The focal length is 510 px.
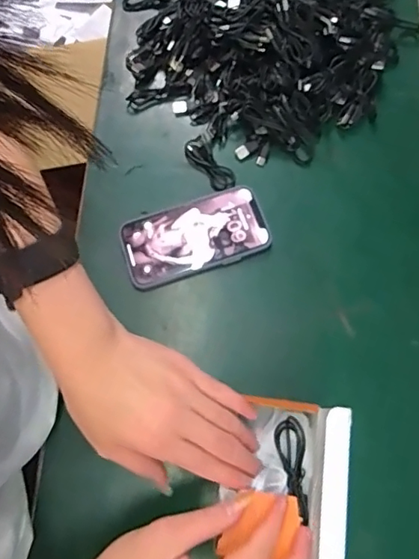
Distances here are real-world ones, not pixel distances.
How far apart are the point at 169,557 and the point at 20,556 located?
5.77 inches

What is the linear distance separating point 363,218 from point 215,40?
0.872ft

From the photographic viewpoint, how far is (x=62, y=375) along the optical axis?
1.117 ft

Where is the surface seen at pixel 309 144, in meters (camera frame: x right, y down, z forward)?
(0.114, -0.157, 0.574)

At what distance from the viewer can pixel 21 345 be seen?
17.11 inches

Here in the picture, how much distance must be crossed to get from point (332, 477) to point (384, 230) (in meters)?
0.30

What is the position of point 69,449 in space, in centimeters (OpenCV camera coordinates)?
(-12.9, 15.1, 50.5)

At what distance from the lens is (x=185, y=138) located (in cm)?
57.0

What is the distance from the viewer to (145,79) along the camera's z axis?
581 millimetres

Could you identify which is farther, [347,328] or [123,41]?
[123,41]

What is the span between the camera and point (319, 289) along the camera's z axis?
0.56m

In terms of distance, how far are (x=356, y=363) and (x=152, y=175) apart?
0.29m

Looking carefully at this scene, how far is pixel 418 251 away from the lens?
0.54 m

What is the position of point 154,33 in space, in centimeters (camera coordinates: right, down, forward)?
(-6.8, -30.4, 59.0)

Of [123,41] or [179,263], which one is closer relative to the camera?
[179,263]

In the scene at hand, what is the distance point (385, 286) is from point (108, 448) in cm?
32.3

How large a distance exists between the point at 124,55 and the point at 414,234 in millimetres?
389

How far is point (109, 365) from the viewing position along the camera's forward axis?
34.0 cm

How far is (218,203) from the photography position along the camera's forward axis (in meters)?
0.54

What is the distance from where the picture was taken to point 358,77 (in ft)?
1.82
